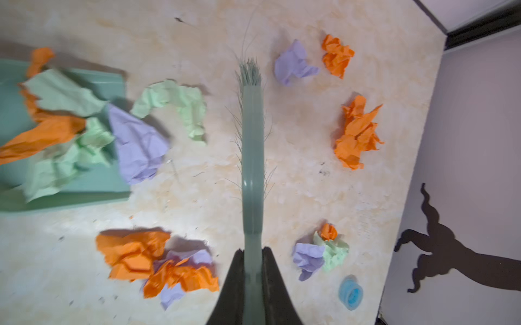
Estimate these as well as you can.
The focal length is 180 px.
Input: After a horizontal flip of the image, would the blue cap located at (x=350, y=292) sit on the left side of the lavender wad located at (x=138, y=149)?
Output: Yes.
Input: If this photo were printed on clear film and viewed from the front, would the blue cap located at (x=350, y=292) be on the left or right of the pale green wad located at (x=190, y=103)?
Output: Right.
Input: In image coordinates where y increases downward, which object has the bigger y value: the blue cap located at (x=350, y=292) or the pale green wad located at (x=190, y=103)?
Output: The blue cap.
